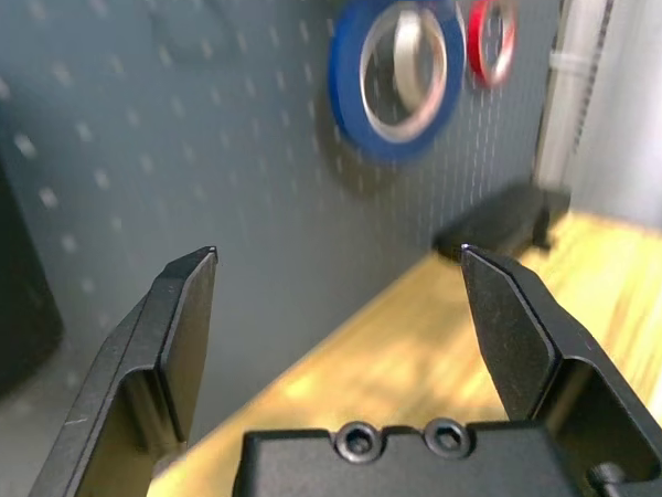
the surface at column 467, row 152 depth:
530 millimeters
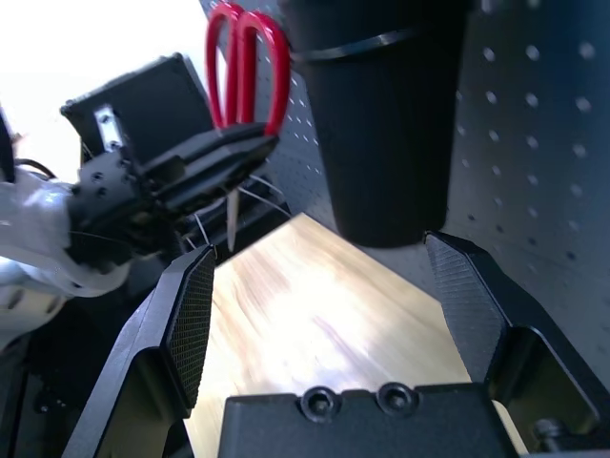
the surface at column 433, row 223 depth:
179 millimeters
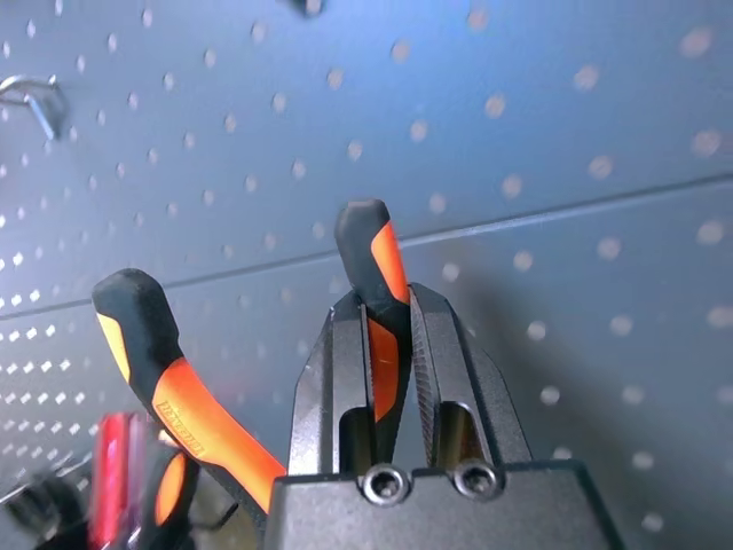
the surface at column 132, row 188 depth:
210 millimeters
